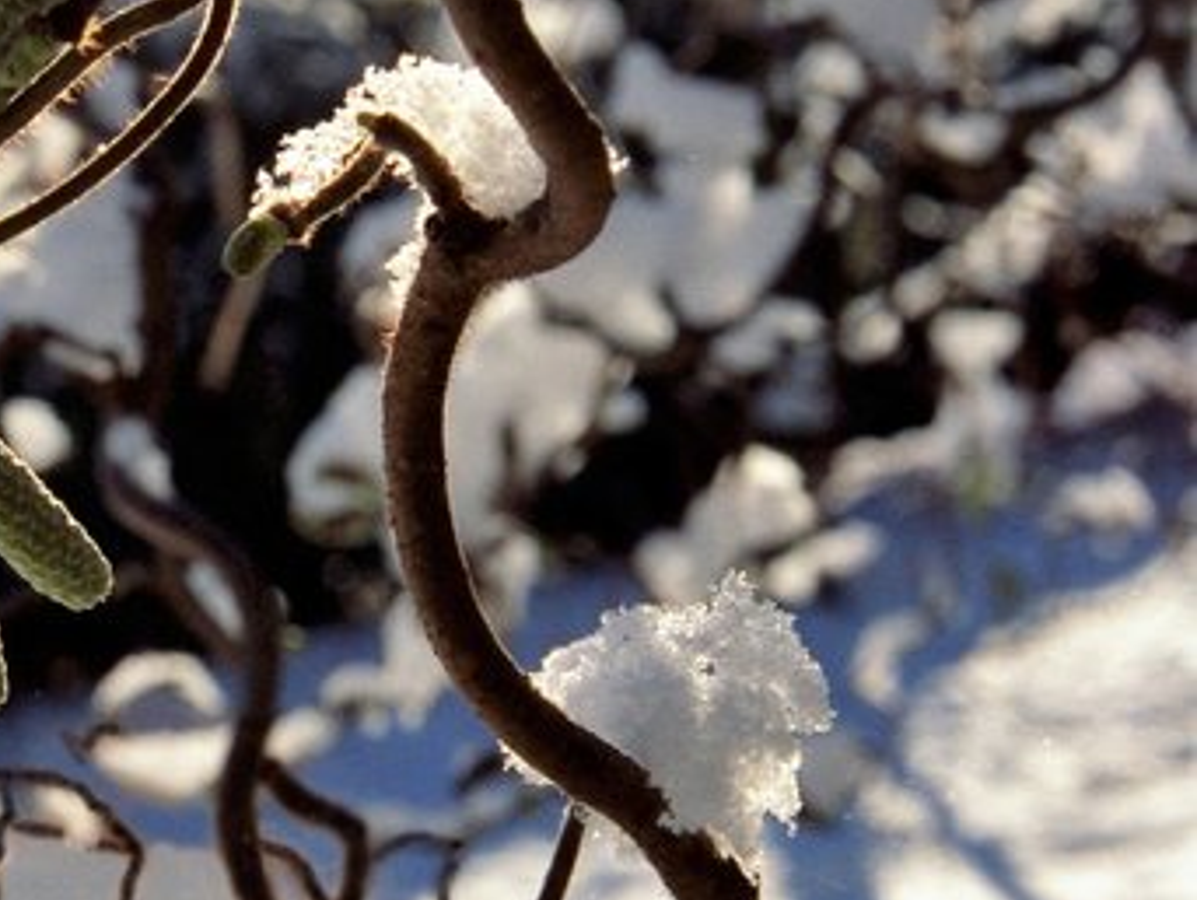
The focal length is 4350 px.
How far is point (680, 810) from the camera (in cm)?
46.2
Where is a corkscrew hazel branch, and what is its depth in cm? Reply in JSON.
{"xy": [418, 467], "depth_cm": 43.6}
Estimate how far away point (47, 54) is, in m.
0.407
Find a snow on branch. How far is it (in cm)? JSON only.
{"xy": [701, 705], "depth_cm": 48.0}
